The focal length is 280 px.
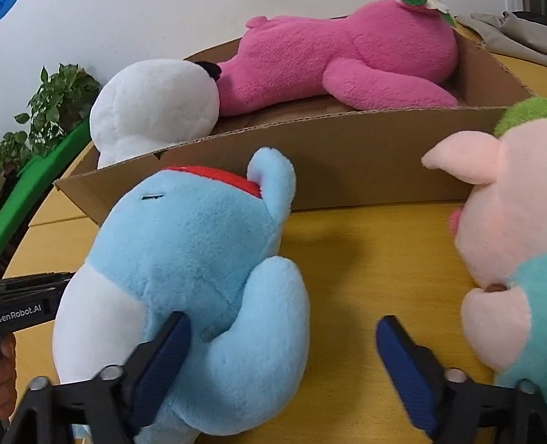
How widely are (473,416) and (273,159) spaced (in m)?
0.14

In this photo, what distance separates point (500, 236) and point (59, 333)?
19.6cm

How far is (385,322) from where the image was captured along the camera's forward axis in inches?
3.85

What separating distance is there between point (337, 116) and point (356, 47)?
17.0 cm

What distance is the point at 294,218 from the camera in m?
0.22

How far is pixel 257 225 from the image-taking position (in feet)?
0.42

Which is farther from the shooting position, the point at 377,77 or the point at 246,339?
the point at 377,77

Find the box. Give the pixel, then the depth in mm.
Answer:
[327, 161], 172 mm

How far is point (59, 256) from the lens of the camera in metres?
0.32

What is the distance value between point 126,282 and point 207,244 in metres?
0.04

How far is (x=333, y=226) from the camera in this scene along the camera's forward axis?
0.20 meters

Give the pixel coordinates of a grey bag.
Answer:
(528, 33)

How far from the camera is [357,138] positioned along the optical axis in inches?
6.00

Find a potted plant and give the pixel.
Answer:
(49,111)

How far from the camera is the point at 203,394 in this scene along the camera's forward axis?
8.8 centimetres

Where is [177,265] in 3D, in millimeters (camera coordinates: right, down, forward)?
(-39, 17, 108)

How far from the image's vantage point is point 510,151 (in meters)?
0.08

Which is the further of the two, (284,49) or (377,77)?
(284,49)

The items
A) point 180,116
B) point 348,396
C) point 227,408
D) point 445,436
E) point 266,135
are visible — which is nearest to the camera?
point 445,436

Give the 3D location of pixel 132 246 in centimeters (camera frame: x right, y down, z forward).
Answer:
(-6.1, 1.0, 11.0)
